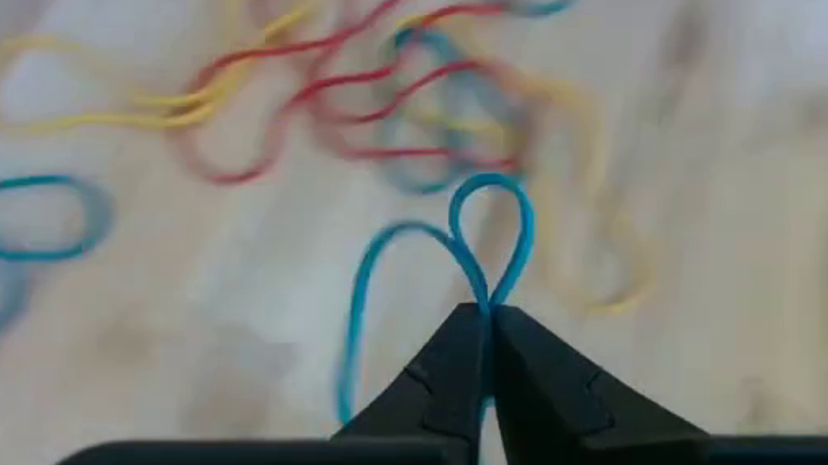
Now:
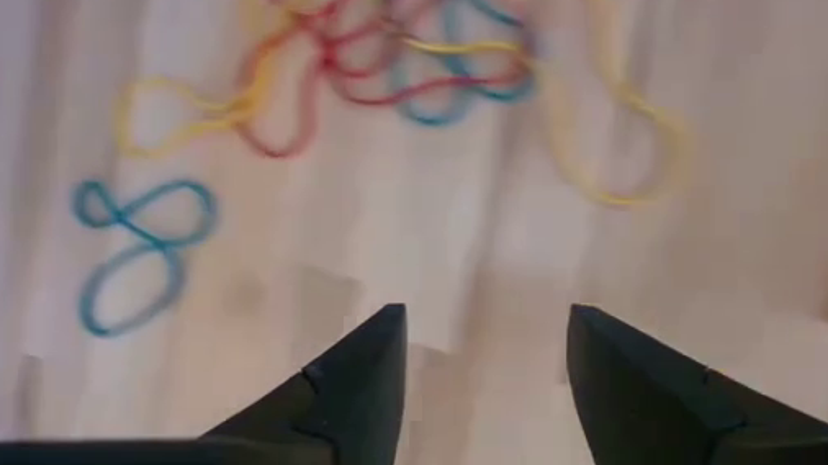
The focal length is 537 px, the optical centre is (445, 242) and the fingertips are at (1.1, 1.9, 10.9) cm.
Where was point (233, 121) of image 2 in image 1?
[163, 125]
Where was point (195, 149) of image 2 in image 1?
[98, 143]
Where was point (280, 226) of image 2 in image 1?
[199, 263]
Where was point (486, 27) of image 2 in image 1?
[486, 116]
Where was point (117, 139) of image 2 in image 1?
out of view
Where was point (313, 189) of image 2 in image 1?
[255, 228]
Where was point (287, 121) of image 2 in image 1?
[240, 144]
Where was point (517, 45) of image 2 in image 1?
[513, 141]
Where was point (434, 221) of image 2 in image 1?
[400, 293]
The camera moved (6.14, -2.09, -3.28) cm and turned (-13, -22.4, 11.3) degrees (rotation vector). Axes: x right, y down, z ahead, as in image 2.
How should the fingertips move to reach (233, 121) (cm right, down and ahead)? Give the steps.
Match in image 1: (163, 125)
Lens distortion: small
With the camera's turn undone = (163, 125) rotated by (13, 22.4, -11.3) degrees = (358, 48)
Parallax in x = 358 − 233 = 125 px
Pixels from centre = 358 − 445 = -87 px
Depth = (focal length × move right − pixels from centre × move ahead) ÷ parallax = (537 × 6.14 − (-87) × (-3.28)) ÷ 125 = (3297.18 − 285.36) ÷ 125 = 3011.82 ÷ 125 = 24.1 cm
Right of the camera = (x − centre x) × depth ÷ focal length = (233 − 445) × 24.1 ÷ 537 = -9.5 cm
Down from the camera = (y − centre y) × depth ÷ focal length = (121 − 242) × 24.1 ÷ 537 = -5.4 cm
Offset = (right, down, depth) − fingertips = (-9.5, -5.4, 24.1) − (1.1, 1.9, 10.9) = (-10.6, -7.3, 13.2) cm
Would the fingertips close on that exact spot? no
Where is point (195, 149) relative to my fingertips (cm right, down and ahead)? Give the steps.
Match in image 1: (98, 143)
Lens distortion: small
With the camera's turn undone = (98, 143) rotated by (13, 22.4, -11.3) degrees = (314, 81)
Parallax in x = 314 − 195 = 119 px
Pixels from centre = 314 − 445 = -131 px
Depth = (focal length × move right − pixels from centre × move ahead) ÷ parallax = (537 × 6.14 − (-131) × (-3.28)) ÷ 119 = (3297.18 − 429.68) ÷ 119 = 2867.5 ÷ 119 = 24.1 cm
Right of the camera = (x − centre x) × depth ÷ focal length = (195 − 445) × 24.1 ÷ 537 = -11.2 cm
Down from the camera = (y − centre y) × depth ÷ focal length = (149 − 242) × 24.1 ÷ 537 = -4.2 cm
Offset = (right, down, depth) − fingertips = (-11.2, -4.2, 24.1) − (1.1, 1.9, 10.9) = (-12.3, -6.1, 13.2) cm
Would the fingertips close on that exact spot? no
